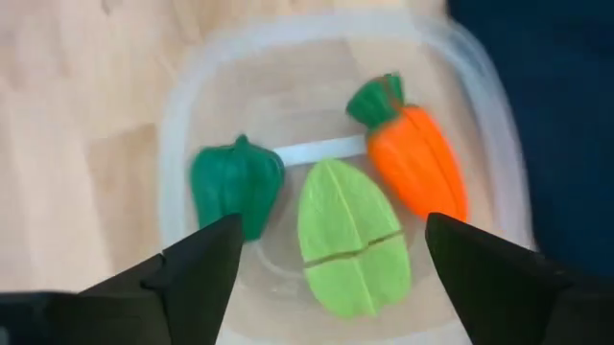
Looking at this frame, how far are the fingertips from the carrot located at x=408, y=149 (centimetres)? Answer in JSON.

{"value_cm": 6.2}

